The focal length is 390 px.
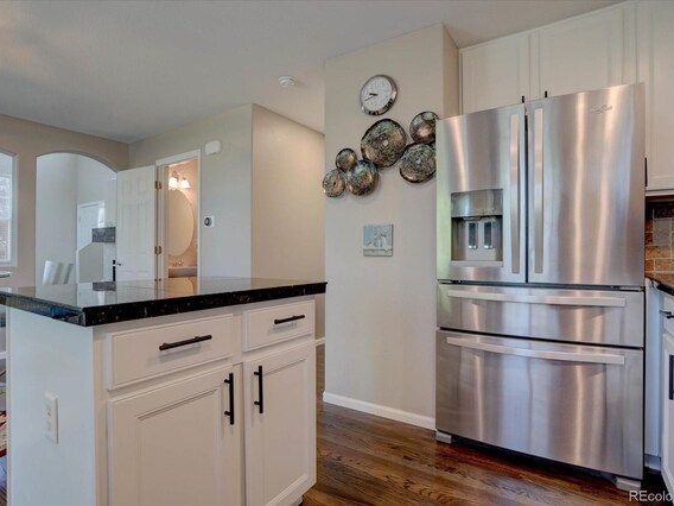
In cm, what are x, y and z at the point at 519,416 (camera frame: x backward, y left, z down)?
(-197, -92, 82)

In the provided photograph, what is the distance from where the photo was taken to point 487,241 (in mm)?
2140

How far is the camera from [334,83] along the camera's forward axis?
9.33ft

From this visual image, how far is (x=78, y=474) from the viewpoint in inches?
39.6

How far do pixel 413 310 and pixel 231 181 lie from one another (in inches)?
92.2

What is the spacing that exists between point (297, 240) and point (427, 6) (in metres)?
2.56

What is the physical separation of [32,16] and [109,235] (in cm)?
316

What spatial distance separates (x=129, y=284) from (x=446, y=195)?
1651 mm

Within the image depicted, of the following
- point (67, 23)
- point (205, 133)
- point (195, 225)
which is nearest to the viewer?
point (67, 23)

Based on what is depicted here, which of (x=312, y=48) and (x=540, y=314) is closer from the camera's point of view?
(x=540, y=314)

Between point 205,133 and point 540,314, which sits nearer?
point 540,314

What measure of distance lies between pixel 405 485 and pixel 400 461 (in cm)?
21

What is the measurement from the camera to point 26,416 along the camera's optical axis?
1.22 meters

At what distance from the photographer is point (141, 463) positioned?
103 centimetres

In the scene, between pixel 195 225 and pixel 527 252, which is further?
pixel 195 225

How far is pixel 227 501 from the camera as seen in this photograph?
1.27 meters

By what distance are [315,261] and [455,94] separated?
249 centimetres

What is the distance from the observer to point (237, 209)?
3803 millimetres

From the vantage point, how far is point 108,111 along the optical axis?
12.5 feet

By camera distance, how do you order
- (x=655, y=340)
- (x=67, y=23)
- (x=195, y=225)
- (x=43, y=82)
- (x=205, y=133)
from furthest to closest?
(x=195, y=225), (x=205, y=133), (x=43, y=82), (x=67, y=23), (x=655, y=340)

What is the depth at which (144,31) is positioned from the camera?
8.06 ft

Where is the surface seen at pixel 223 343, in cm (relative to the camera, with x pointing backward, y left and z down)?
(-126, 37, 30)

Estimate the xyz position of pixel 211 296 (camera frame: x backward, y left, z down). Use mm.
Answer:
(-1201, 395, 137)
